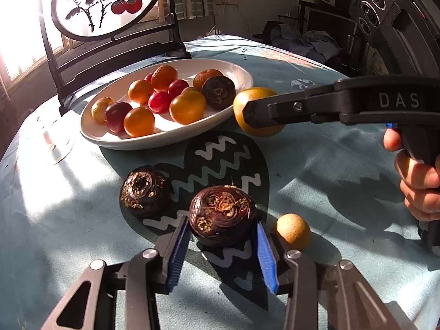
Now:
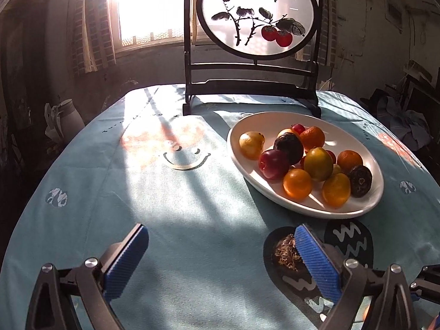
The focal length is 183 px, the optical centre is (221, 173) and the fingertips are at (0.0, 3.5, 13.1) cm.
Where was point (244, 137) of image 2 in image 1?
[93, 107]
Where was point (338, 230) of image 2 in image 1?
[203, 149]
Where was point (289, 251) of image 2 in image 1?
[130, 190]
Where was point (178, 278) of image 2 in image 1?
[59, 256]
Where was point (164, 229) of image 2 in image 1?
[46, 218]
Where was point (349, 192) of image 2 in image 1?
[201, 105]
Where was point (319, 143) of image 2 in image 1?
[172, 79]
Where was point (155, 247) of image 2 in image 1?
[42, 236]
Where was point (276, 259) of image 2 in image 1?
[124, 203]
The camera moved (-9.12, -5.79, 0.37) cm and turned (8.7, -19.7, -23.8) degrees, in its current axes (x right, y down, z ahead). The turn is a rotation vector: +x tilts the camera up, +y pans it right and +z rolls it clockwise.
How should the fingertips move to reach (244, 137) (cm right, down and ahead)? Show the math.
Same point in image 1: (93, 107)
Lens distortion: too large to triangulate
Depth ≈ 25.4 cm
Right of the camera = (x - centre x) * depth / focal length = (244 - 221) * 25.4 / 183 = 3.2 cm
Down from the camera = (y - centre y) * depth / focal length = (137 - 173) * 25.4 / 183 = -5.0 cm
Offset = (right, down, depth) - fingertips = (3.2, -5.0, 25.4) - (0.0, 3.5, 13.1) = (3.2, -8.5, 12.3) cm
Would closing now pinch that exact spot? no
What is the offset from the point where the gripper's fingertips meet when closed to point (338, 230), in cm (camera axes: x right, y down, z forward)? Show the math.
Same point in image 1: (203, 149)
Lens distortion: too large to triangulate
Depth ≈ 17.7 cm
Right of the camera ≈ 14.0 cm
Down from the camera ≈ 6.8 cm
Offset = (right, down, depth) - fingertips = (14.0, 6.8, 17.7) - (0.0, 3.5, 13.1) = (14.0, 3.3, 4.6) cm
Would closing now pinch that exact spot? no
